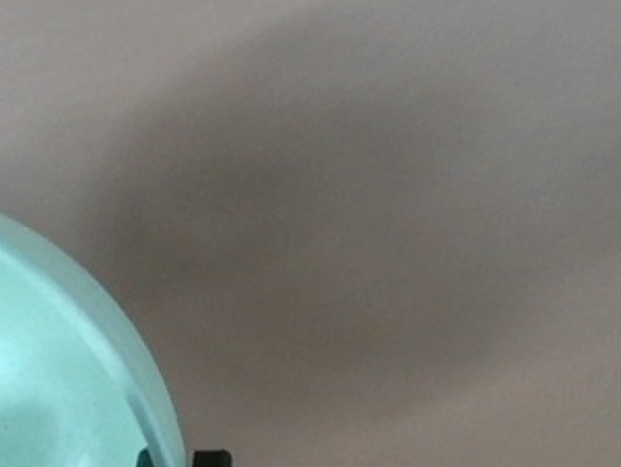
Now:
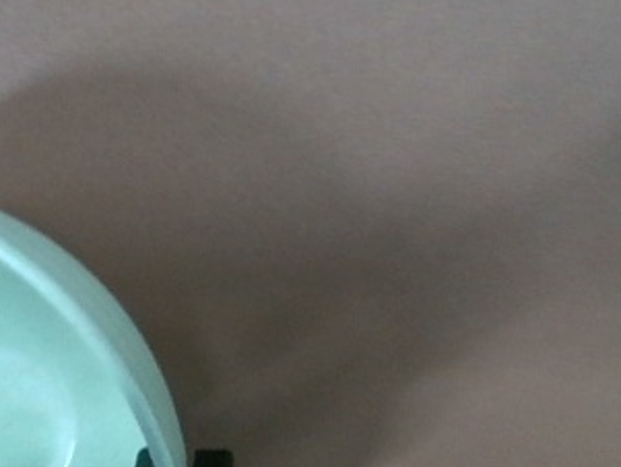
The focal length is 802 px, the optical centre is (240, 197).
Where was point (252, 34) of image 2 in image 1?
out of view
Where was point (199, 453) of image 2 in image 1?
on the gripper
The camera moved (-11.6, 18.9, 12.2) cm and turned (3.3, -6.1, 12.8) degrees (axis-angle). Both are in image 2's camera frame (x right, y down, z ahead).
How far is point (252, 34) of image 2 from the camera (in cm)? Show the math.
Same point in image 1: out of view, so can't triangulate
Depth by eye ≈ 19.2 cm
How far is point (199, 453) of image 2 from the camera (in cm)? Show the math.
Same point in image 1: it moves with the camera, so can't triangulate
Depth by eye ≈ 15.8 cm
